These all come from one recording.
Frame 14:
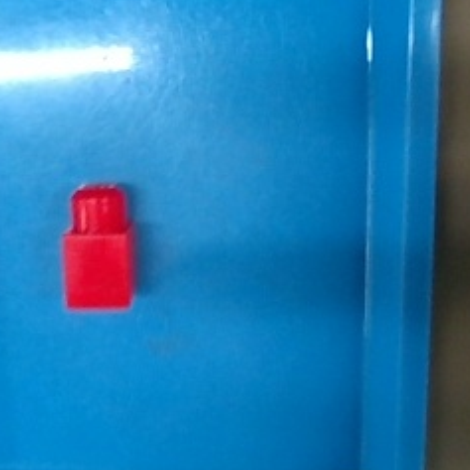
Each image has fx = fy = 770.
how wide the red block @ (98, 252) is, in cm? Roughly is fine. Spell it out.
three centimetres

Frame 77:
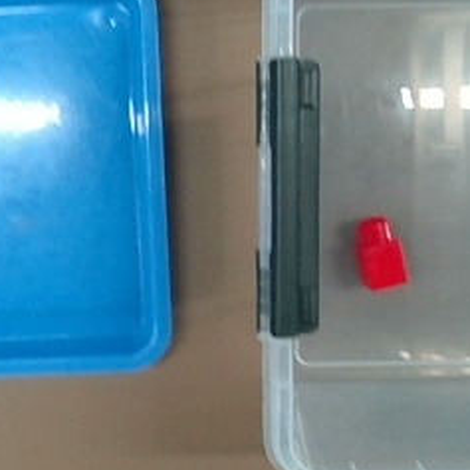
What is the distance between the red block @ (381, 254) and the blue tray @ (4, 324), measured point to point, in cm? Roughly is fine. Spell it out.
thirty-three centimetres

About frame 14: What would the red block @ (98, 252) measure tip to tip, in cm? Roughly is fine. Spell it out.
six centimetres

